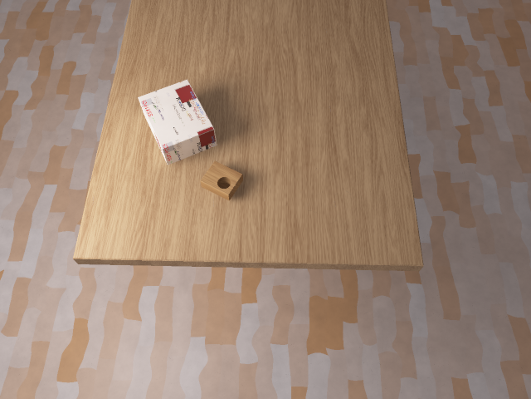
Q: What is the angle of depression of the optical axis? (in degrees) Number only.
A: 62
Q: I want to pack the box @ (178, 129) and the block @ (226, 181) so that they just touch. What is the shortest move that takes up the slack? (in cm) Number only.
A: 4
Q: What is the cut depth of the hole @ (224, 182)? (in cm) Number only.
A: 2
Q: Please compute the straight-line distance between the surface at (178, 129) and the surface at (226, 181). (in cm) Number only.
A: 13
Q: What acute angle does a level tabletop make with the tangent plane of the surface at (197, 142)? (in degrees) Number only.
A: 90
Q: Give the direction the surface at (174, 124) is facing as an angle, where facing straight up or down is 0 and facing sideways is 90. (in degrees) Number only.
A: 0
